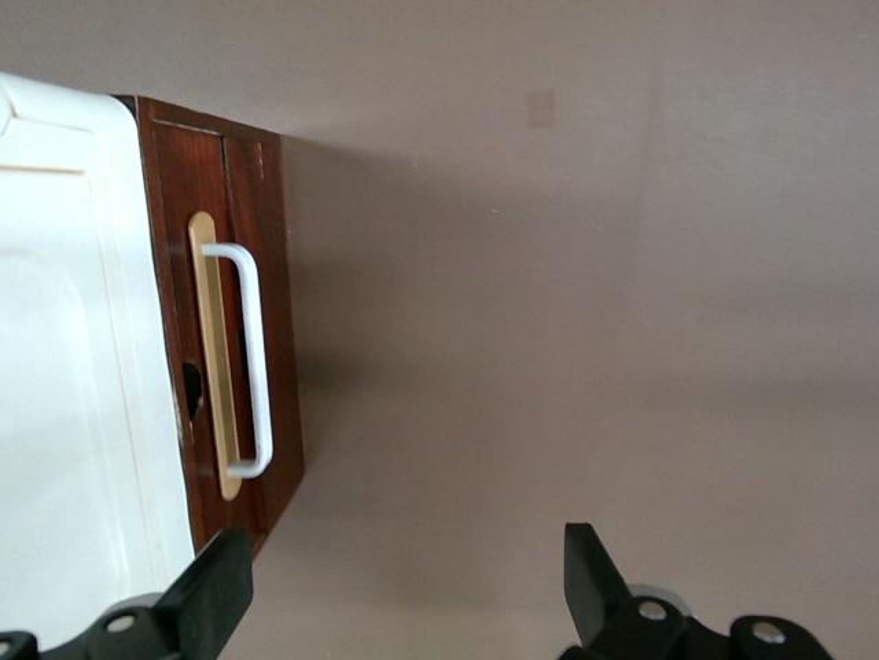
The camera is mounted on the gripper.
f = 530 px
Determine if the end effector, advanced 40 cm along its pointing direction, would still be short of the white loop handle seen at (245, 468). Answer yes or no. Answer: No
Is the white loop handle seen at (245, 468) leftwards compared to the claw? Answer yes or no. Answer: Yes
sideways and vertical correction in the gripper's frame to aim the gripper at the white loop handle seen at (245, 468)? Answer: 13.2 cm left and 7.9 cm down
